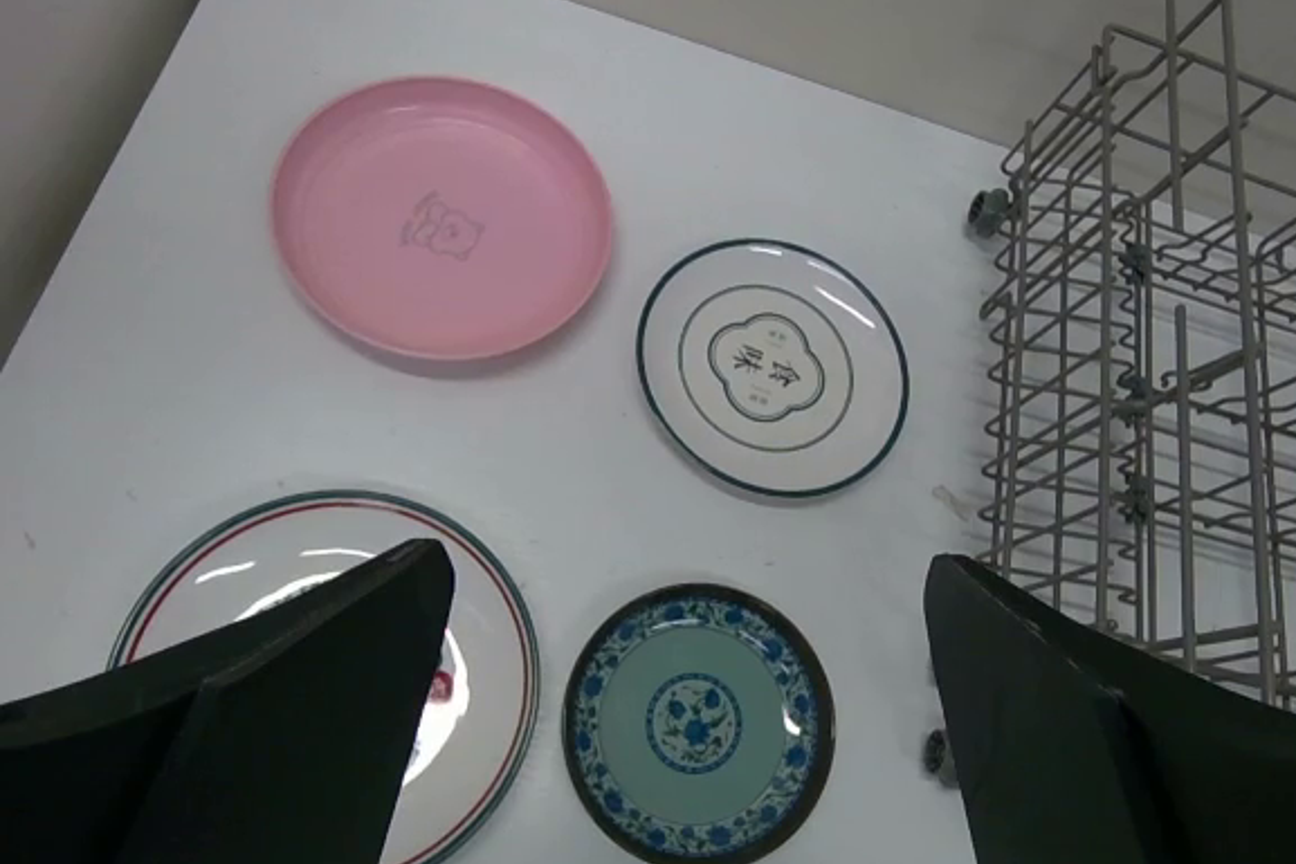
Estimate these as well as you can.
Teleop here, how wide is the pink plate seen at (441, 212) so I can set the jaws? The breadth of the pink plate seen at (441, 212) is about 7.8 inches.
